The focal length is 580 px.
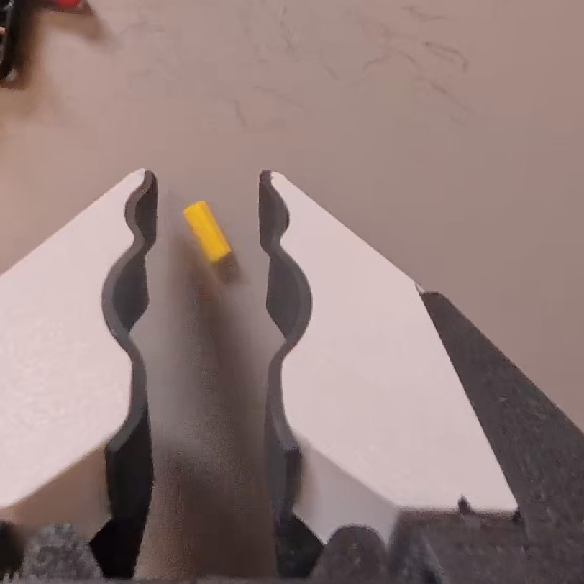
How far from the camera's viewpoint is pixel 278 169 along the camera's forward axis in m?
0.168

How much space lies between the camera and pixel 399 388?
83 mm

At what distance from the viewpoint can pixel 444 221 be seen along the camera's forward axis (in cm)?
18.0

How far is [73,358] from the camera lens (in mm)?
79

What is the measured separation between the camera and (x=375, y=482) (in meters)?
0.071

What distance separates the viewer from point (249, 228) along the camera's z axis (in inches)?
6.56
